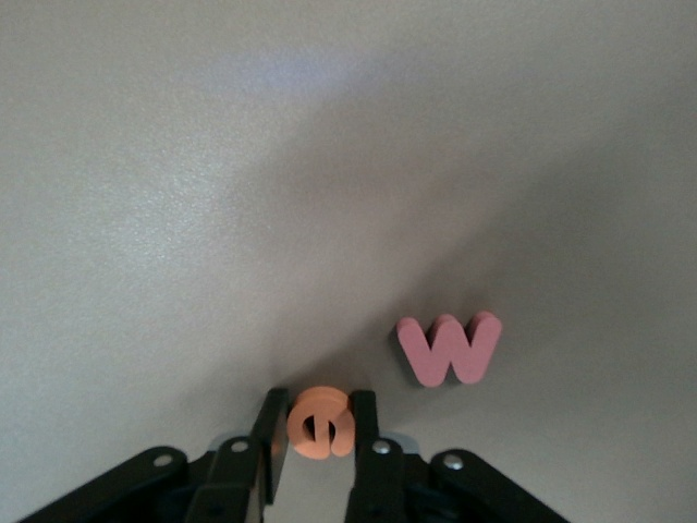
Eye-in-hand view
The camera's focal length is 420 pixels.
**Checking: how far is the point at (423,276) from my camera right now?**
About 15.0 centimetres.

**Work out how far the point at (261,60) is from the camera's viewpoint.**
About 13.6 centimetres.

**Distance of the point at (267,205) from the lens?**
About 14.5 centimetres.

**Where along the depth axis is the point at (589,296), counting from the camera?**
About 15.2 centimetres.

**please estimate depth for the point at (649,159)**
About 14.3 centimetres.

